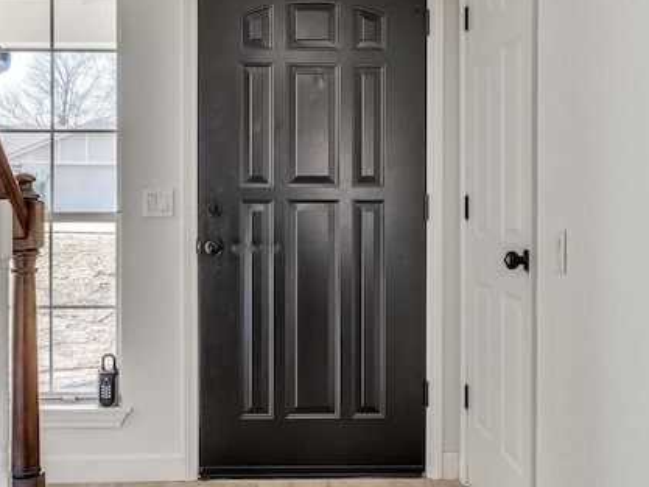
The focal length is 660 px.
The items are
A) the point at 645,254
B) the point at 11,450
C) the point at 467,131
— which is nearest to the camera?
the point at 645,254

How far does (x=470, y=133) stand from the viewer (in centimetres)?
259

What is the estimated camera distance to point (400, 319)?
279 cm

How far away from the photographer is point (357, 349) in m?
2.78

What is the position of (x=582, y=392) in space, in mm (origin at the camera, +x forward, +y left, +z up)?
(1622, -620, -358)

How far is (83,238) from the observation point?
2.79 meters

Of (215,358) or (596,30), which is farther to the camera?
(215,358)

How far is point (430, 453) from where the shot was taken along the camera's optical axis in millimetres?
2793

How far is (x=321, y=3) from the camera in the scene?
271cm

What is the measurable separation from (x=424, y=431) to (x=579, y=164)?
156cm

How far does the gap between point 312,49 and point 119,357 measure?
1.51m

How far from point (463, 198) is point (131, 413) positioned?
1.62 metres

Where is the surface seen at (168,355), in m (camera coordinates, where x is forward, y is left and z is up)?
(2.74, 0.64, -0.46)

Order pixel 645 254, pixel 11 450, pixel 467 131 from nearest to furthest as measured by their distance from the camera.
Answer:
pixel 645 254 < pixel 11 450 < pixel 467 131

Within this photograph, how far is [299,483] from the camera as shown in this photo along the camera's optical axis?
2.73 m

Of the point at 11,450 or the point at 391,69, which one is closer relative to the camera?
the point at 11,450

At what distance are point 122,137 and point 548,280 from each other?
1.77 m

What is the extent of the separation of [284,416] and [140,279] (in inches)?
32.3

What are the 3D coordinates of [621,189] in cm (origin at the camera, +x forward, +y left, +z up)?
(141, -63, 12)

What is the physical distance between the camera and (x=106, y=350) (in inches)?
111

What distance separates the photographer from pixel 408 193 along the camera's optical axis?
2.76m

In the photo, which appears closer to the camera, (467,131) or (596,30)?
(596,30)

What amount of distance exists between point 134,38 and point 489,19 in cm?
141
